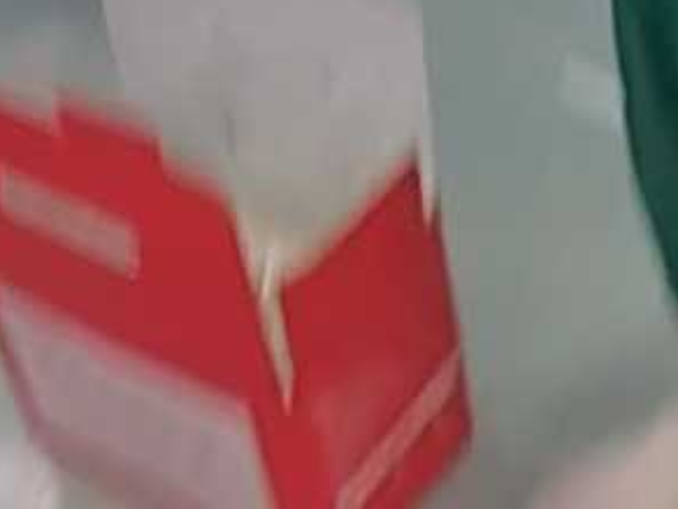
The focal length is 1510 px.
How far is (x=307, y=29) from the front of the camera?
1001mm

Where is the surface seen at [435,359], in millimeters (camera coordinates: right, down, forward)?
(66, 71, 1033)

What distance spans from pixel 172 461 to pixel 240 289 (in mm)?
217

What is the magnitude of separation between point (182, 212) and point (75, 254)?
144 millimetres

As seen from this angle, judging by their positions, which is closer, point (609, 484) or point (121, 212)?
point (121, 212)

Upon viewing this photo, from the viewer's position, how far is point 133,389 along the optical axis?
3.368 ft

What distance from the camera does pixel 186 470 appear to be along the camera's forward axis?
3.404ft

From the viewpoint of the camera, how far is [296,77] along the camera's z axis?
104.4cm

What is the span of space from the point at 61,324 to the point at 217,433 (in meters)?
0.131

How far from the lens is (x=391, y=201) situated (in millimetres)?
916

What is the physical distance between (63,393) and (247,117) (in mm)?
236

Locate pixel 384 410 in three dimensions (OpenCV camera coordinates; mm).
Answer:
(30, 102, 999)

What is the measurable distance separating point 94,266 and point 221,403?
120 mm

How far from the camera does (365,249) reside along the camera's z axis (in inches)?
35.81

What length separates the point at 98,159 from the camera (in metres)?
0.842

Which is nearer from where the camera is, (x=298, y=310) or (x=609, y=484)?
(x=298, y=310)

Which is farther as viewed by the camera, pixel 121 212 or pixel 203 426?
pixel 203 426

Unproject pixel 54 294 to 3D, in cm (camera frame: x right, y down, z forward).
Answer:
(-18.6, 2.6, 100.9)

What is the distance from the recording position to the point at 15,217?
0.979 meters

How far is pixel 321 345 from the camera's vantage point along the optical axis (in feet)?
3.004

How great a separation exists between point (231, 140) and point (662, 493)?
15.87 inches
